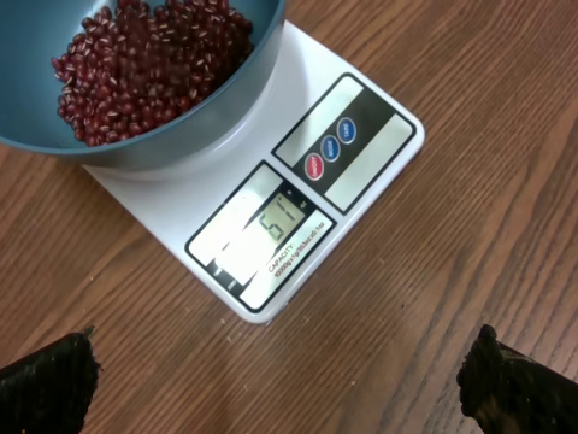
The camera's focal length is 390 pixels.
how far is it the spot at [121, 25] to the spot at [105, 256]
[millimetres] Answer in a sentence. In the real scene, the spot at [121, 25] and the spot at [105, 256] are separated by 137 mm, point to point.
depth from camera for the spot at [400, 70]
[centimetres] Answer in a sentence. The spot at [400, 70] is at a depth of 25.4 cm.
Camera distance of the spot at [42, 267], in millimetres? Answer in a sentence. Seen from the camera, the spot at [42, 267] lies at a depth of 245 mm.
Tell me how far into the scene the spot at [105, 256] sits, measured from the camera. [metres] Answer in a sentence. The spot at [105, 256] lies at roughly 0.242 m from the camera.
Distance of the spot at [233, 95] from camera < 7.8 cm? no
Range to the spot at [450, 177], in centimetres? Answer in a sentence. In this image, the depth of the spot at [450, 177] is roughly 23.4 cm.
